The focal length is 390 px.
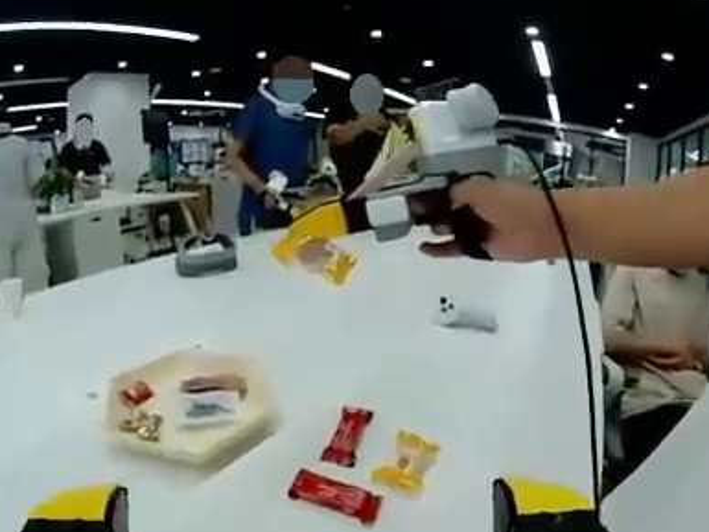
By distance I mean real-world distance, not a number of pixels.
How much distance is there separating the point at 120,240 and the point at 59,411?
8.423 feet

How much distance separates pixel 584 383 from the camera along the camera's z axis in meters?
0.532

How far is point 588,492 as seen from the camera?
315mm

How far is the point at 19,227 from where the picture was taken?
1577 millimetres

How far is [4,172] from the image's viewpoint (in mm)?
1401

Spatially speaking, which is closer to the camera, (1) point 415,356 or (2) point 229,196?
(1) point 415,356

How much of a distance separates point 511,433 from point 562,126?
626.0 cm

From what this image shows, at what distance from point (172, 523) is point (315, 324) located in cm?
45.8

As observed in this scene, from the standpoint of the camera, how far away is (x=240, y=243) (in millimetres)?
1292

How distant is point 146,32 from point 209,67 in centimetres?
204.6

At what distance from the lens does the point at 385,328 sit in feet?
2.291

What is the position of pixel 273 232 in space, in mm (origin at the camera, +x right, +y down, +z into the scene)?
(-307, -129, 1469)

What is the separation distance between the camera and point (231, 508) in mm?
289

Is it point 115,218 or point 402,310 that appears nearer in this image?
point 402,310

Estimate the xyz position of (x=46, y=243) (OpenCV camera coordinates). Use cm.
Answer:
(-234.8, -23.7, 233.0)

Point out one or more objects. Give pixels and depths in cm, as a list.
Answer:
- tray (192, 424): 37.6 cm

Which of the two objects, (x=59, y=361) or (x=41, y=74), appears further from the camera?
(x=41, y=74)

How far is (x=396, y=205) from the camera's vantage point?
297 mm
